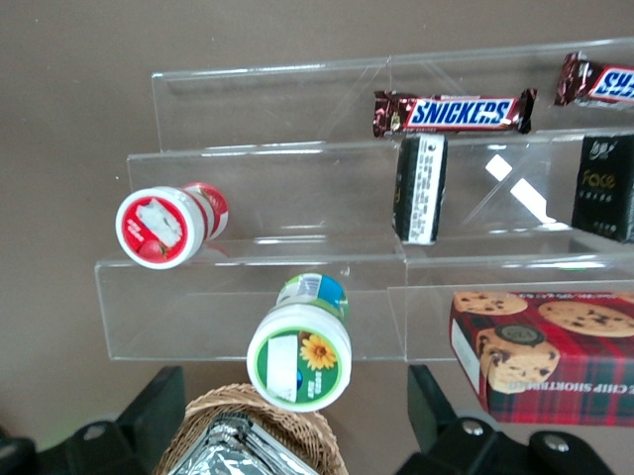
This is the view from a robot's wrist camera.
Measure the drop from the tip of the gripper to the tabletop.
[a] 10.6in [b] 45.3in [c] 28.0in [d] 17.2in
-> a
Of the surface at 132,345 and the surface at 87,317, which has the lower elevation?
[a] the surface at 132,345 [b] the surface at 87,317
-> b
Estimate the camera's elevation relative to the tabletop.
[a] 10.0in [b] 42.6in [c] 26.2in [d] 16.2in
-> d
